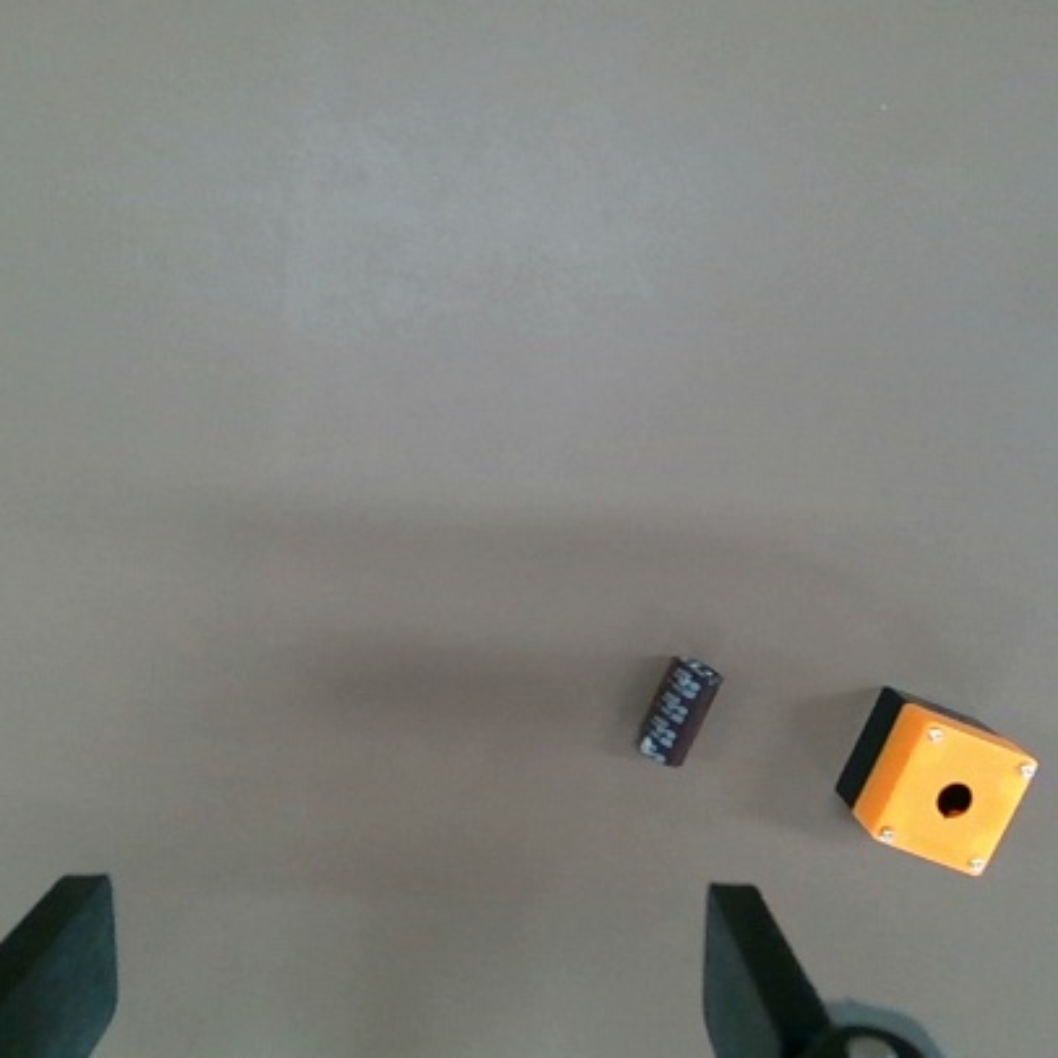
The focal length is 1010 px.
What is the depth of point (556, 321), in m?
0.578
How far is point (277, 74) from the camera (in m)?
0.550
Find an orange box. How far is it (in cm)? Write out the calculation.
Position in the image: (934, 783)
Edges: (903, 847), (964, 717)
Size in the image = √((964 - 903)² + (847 - 717)²) = 144 px
True size ≈ 8.2 cm
Distance = focal length · true size / size in the image = 1010 · 8.2 / 144 = 57.5 cm
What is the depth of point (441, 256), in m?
0.570
